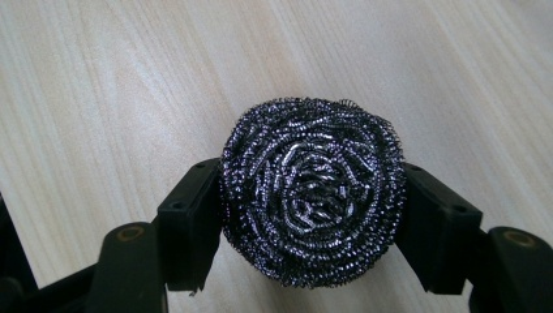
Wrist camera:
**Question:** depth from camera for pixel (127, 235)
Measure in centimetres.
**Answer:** 6.4

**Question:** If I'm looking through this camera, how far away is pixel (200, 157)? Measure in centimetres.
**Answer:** 11.9

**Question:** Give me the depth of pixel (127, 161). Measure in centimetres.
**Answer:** 12.0

